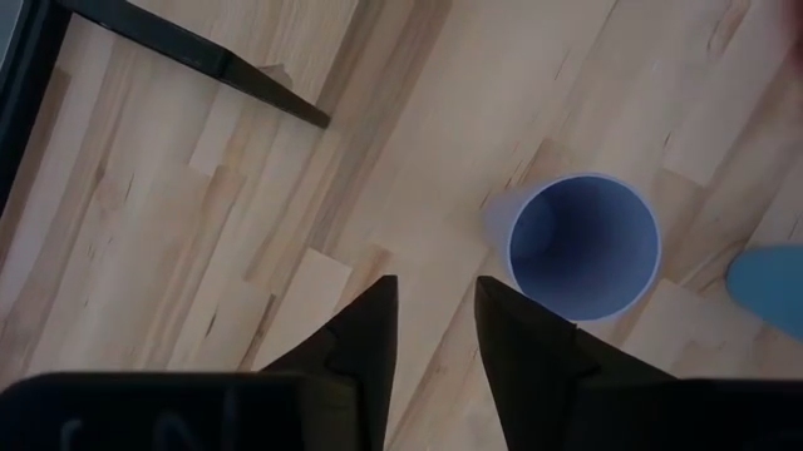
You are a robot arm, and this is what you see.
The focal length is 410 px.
### I want to know the distance between the gripper fingertips and the blue cup. Use centimetres. Roughly is fine. Say it as you would aloud.
Twenty-two centimetres

